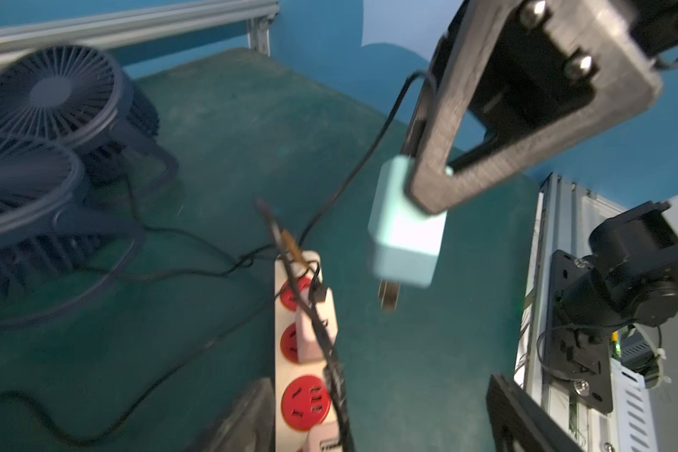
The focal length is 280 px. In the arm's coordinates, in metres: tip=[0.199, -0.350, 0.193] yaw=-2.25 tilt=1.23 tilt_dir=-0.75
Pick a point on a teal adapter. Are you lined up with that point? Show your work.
Teal adapter: pixel (402, 230)
Spot straight below the gripper: (332, 446)
Gap right in the picture ≈ -0.001 m
Gap up in the picture ≈ 0.033 m
Picture right, in the arm's axes = (cos(yaw), sin(yaw)) = (cos(-2.25), sin(-2.25)) = (-0.628, -0.778)
Picture up, in the arm's axes = (-sin(yaw), cos(yaw)) = (0.778, -0.628)
Move = gap right × picture right + gap up × picture up = -0.001 × (-0.628, -0.778) + 0.033 × (0.778, -0.628) = (0.026, -0.020) m
Target = tip + move = (0.199, -0.350) + (0.026, -0.020) = (0.225, -0.370) m
Length of the move = √(0.026² + (-0.020)²) = 0.033 m
Lined up (within 0.02 m)? 0.033 ≥ 0.02, so no
